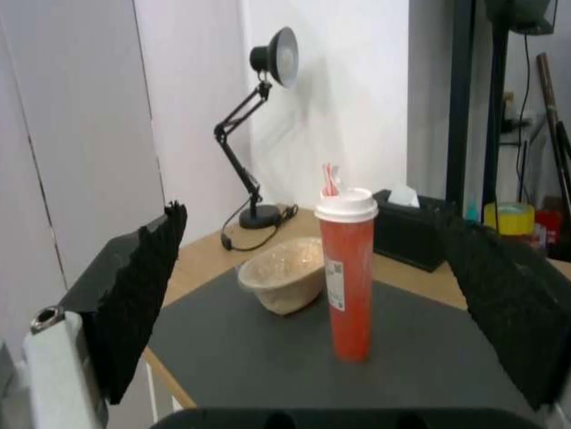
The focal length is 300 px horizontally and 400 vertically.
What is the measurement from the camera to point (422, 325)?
50.2 cm

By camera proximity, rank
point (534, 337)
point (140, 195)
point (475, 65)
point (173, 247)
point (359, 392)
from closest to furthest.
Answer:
point (534, 337) → point (173, 247) → point (359, 392) → point (475, 65) → point (140, 195)

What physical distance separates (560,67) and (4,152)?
10.764 feet

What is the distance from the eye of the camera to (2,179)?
90.8 cm

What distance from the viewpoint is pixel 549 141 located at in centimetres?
234.5

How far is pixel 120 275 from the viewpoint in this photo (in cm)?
7.7

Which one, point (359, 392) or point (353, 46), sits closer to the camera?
point (359, 392)

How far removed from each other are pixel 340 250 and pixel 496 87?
118.4 cm

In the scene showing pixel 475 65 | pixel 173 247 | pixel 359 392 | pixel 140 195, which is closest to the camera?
pixel 173 247

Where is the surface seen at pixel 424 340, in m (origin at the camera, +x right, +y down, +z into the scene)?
(0.225, 0.153, 0.472)

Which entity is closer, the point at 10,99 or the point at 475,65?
the point at 10,99

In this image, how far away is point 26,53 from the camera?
3.002 ft

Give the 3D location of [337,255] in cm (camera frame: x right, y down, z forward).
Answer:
(7.3, 4.3, 41.0)

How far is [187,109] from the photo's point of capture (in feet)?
4.018

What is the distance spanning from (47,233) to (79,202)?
0.400 ft

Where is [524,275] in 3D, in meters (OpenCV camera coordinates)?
(0.066, 0.013, 0.081)

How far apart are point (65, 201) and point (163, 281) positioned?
1190 millimetres

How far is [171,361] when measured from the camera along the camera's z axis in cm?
48.5

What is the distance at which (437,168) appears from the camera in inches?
38.07

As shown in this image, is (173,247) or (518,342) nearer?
(518,342)

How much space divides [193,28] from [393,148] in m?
0.859

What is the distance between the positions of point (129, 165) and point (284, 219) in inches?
26.00

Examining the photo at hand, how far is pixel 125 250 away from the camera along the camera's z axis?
85 mm
